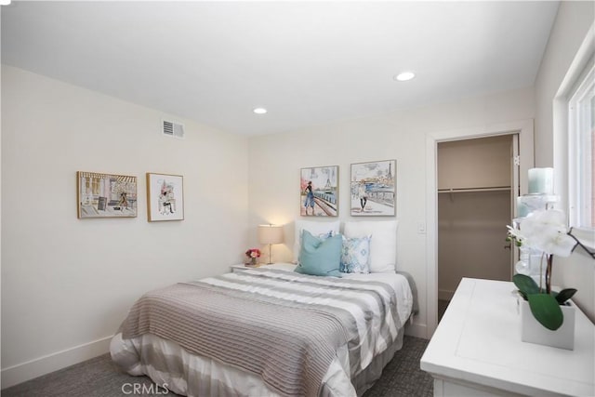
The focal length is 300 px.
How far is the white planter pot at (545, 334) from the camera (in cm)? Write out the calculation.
Edges: (520, 323), (575, 323)
Real size ≈ 17.4 cm
Size in pixels = 575 - 520 = 55 px
Depth = focal length × real size / size in pixels = 300 × 17.4 / 55 = 94.9 cm
